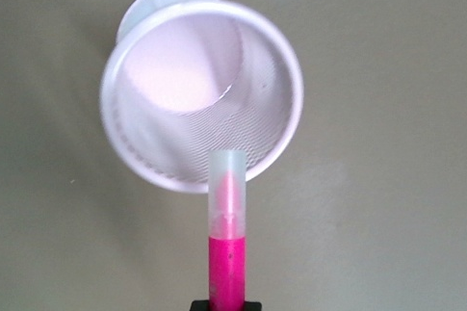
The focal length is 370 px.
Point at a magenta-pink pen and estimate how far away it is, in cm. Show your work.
Position in the image: (227, 164)
Endpoints: (209, 284), (244, 284)
Size in the image = 244 - 209 = 35 px
Physical size ≈ 1.4 cm
Distance = focal length · physical size / size in the image = 370 · 1.4 / 35 = 14.8 cm
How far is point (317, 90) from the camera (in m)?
0.291
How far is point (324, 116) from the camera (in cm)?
30.6
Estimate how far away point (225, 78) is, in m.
0.260
